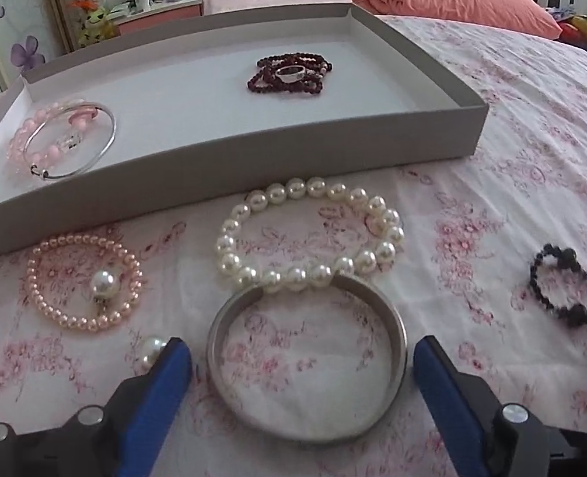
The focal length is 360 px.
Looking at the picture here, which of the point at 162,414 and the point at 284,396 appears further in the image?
the point at 284,396

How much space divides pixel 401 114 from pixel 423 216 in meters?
0.048

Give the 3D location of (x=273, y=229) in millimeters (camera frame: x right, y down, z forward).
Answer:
(-9, -4, 154)

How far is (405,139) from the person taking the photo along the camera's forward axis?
162mm

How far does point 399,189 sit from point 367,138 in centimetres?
3.0

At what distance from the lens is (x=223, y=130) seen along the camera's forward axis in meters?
0.201

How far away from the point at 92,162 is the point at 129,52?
147 mm

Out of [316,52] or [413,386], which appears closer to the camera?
[413,386]

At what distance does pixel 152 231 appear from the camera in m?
0.156

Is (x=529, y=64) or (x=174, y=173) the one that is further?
(x=529, y=64)

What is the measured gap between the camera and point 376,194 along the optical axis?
0.166 meters

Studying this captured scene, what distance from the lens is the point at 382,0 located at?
3.489ft

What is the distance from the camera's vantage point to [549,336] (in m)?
0.116

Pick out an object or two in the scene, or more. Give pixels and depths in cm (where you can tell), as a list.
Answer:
- silver bangle [305, 435]
- black bead bracelet [562, 254]
- thin silver hoop [63, 143]
- pink pearl bracelet [89, 326]
- loose pearl [153, 348]
- grey tray [217, 170]: 15.1 cm

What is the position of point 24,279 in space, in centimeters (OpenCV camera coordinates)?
(-13.3, 1.9, 14.0)

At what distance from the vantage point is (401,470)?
0.092 m

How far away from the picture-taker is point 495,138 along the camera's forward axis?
0.199 meters
